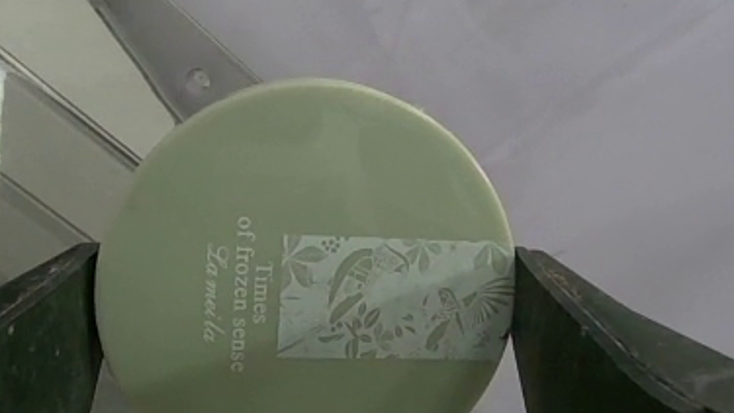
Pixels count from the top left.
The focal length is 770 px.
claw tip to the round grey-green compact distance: 0.8 inches.
